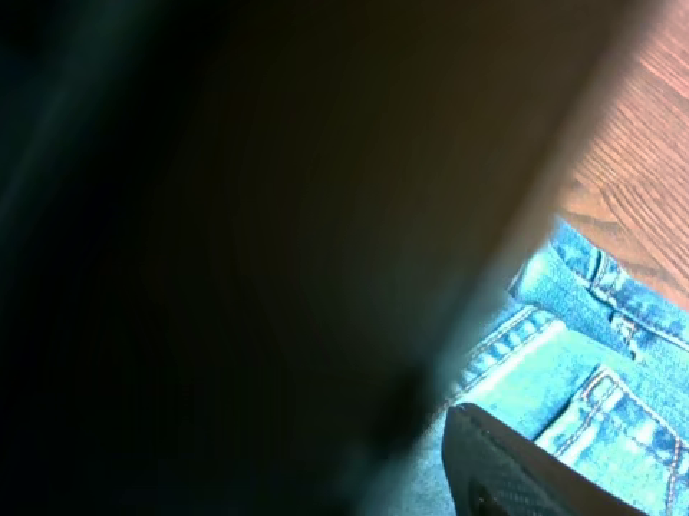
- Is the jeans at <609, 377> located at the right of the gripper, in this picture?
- yep
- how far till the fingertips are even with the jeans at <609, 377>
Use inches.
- Along the gripper's pointing direction, the jeans at <609, 377> lies ahead of the fingertips by 2.3 inches.
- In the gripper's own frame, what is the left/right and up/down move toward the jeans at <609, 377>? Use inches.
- To center the jeans at <609, 377> on the tool axis, the gripper moves 4.3 inches right and 1.3 inches down.
